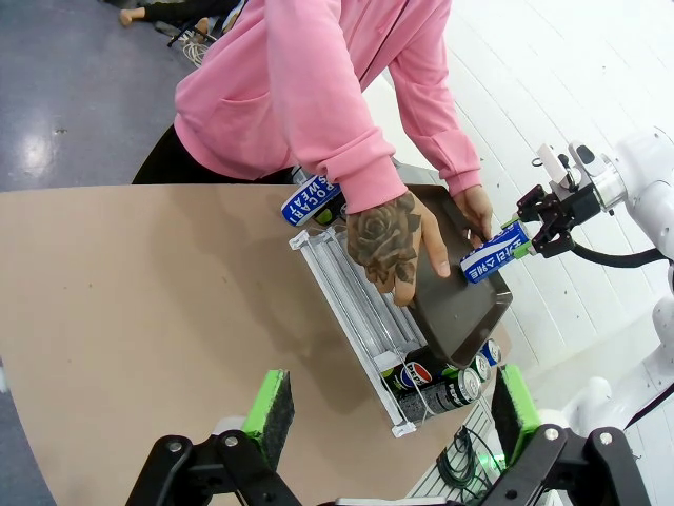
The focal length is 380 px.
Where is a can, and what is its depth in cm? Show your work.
Pixel: (493, 253)
Endpoints: (486, 241), (504, 265)
Span in pixels = sqrt((504 - 486)**2 + (265 - 241)**2) = 30 px
Actual span ~ 5.1 cm
Distance = focal length * actual span / span in pixels = 380 * 5.1 / 30 = 64.6 cm
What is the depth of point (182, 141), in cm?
62.9
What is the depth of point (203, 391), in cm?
41.2
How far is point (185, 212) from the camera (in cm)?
52.6
